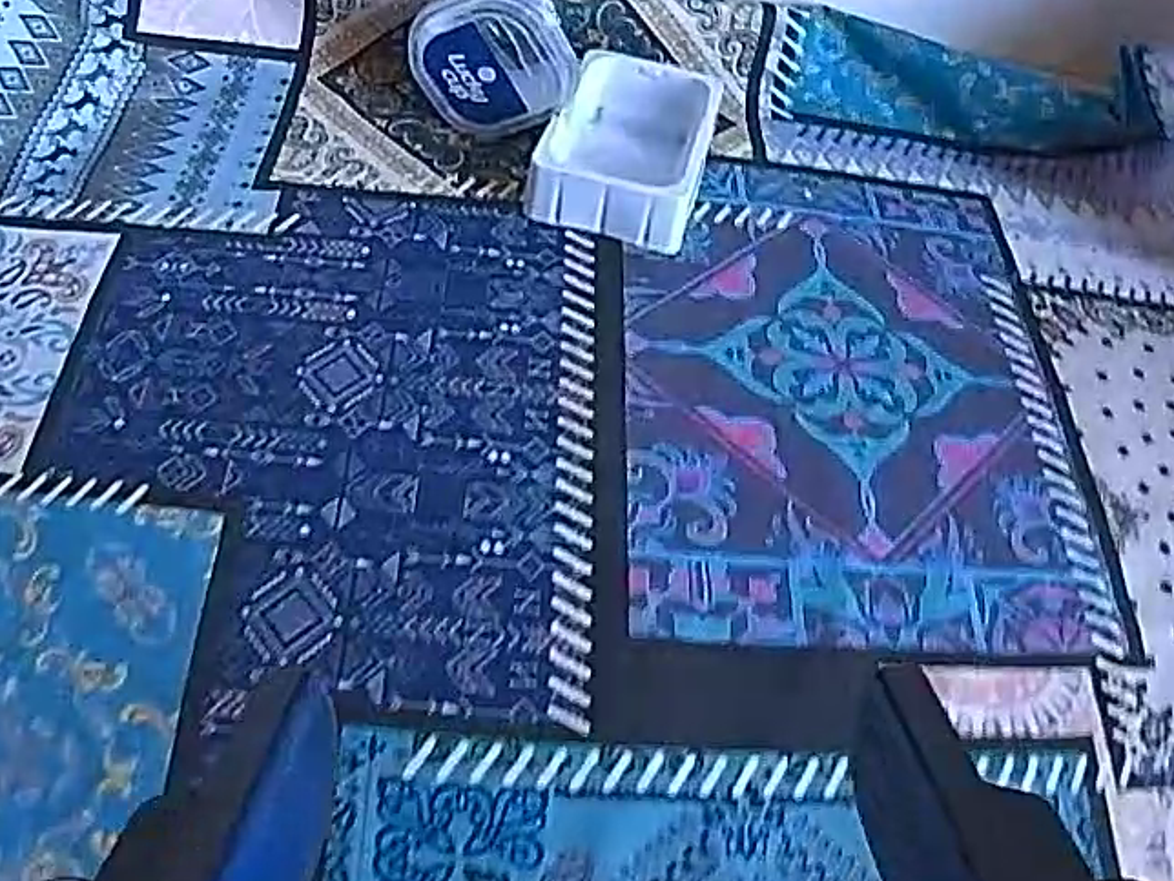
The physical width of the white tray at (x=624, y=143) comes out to 0.074 metres.
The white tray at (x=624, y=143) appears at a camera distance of 0.502 metres.
